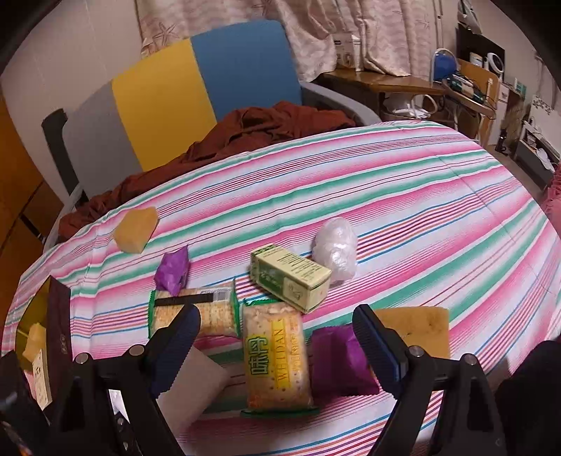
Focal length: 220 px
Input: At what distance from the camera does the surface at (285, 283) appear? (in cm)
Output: 17.5 cm
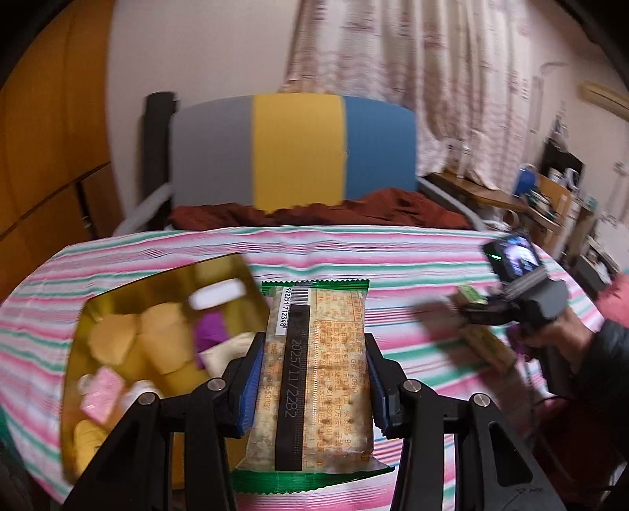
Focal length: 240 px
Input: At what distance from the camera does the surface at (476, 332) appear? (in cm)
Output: 27.6 cm
